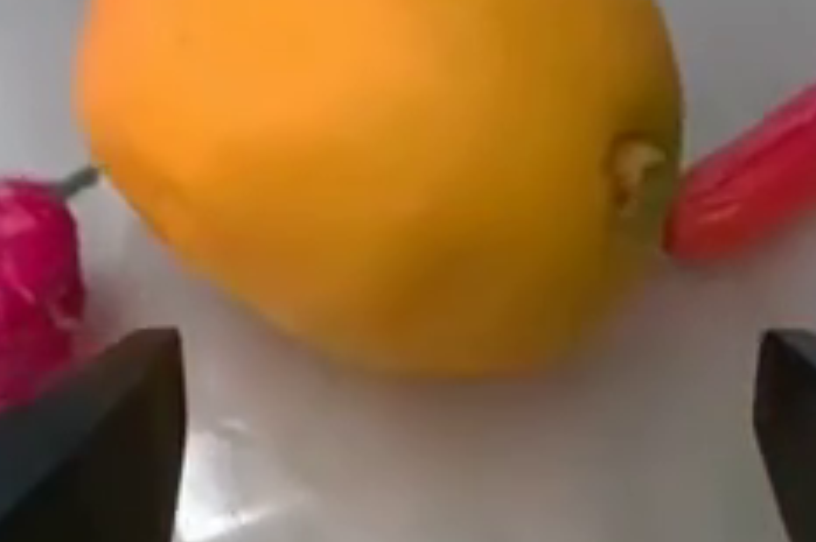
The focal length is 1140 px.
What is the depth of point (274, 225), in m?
0.110
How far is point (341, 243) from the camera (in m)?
0.108
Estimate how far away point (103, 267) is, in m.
0.158
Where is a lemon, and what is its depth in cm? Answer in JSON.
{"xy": [379, 99], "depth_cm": 10.5}
